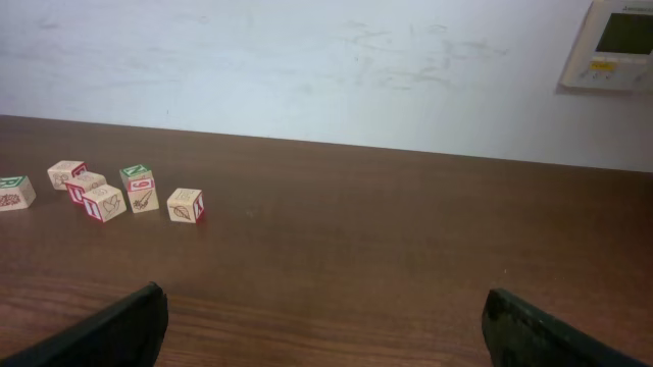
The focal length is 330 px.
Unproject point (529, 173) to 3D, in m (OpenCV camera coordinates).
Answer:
(0.361, -0.015, 0.577)

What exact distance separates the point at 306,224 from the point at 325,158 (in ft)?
0.639

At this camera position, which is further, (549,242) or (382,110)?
(382,110)

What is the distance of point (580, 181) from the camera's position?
56.1 cm

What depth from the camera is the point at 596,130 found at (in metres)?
0.593

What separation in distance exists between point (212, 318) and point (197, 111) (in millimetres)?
450

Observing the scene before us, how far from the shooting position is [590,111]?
1.887ft

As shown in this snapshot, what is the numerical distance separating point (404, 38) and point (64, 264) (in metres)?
0.546

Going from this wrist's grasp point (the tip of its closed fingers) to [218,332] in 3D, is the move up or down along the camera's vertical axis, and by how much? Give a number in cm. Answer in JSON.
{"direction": "down", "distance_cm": 9.0}

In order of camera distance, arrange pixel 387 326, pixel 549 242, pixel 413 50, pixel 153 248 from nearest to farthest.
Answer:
pixel 387 326 → pixel 153 248 → pixel 549 242 → pixel 413 50

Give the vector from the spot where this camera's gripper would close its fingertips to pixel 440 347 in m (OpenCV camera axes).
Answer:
(0.097, 0.102, 0.179)

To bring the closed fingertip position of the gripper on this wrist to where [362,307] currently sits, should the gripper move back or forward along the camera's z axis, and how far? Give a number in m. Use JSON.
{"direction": "forward", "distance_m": 0.210}

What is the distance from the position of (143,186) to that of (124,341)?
37.3 centimetres

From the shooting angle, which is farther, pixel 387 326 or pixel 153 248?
pixel 153 248

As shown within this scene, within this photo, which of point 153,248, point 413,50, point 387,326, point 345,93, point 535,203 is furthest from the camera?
point 345,93

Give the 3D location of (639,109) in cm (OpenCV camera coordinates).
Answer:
(54.4, -12.6, 56.6)

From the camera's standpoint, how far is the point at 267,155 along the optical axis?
22.49 inches

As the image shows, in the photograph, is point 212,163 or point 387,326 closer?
point 387,326

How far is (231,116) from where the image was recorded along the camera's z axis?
2.063 feet

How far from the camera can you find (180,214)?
1.284 feet

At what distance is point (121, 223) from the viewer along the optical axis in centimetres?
38.7

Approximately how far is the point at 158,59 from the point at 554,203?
2.274ft

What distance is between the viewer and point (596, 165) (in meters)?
0.629

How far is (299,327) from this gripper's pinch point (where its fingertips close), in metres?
0.208

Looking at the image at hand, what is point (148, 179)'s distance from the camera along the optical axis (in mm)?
414

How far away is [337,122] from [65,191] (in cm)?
43.1

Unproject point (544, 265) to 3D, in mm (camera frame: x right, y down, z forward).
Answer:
(249, 94, 370)
